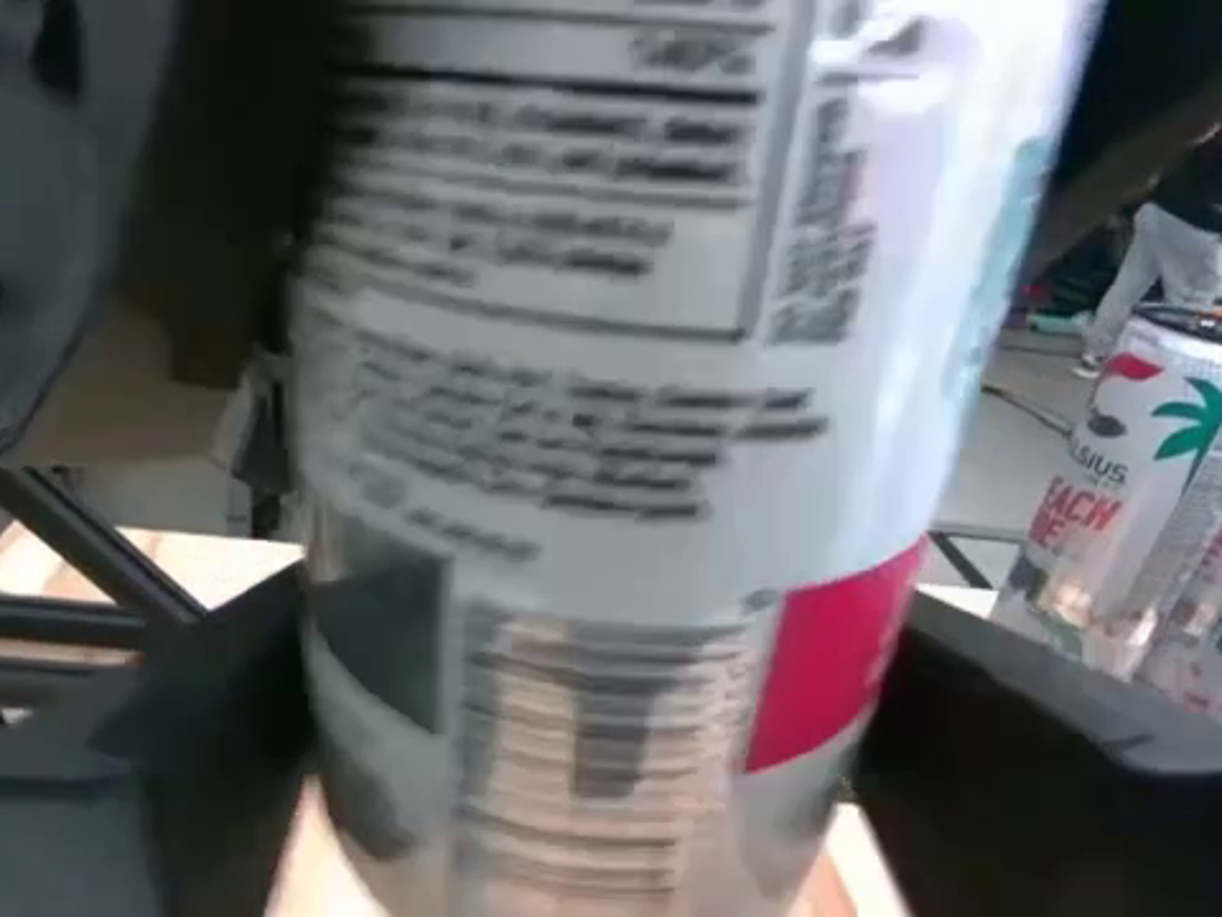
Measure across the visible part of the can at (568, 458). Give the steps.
Actual size ≈ 5.2 cm
Opposite edges: (299, 458), (950, 458)
Size in the image = 950 - 299 = 651 px
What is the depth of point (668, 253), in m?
0.050
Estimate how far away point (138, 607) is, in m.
0.427
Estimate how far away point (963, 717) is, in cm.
7.2
